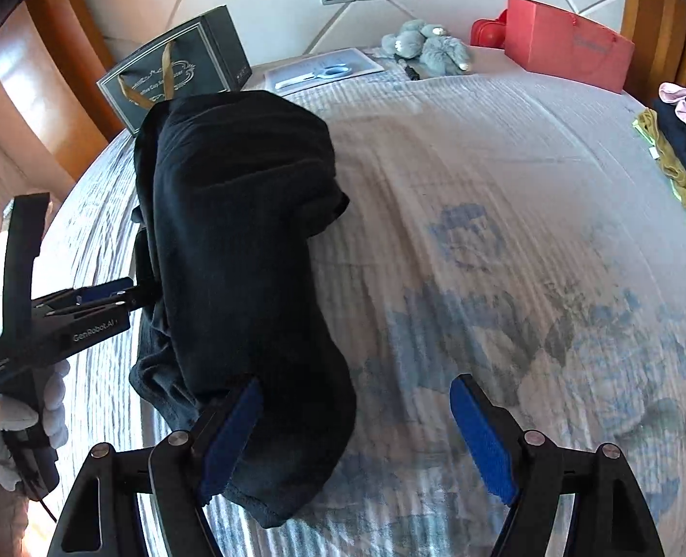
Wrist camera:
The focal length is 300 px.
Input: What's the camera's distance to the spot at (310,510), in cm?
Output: 14.5
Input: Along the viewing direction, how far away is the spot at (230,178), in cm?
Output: 15.6
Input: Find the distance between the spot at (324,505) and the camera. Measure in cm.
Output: 14.6
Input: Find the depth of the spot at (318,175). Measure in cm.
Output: 16.5
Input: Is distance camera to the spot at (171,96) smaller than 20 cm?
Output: no
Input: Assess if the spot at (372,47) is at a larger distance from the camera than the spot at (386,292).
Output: yes
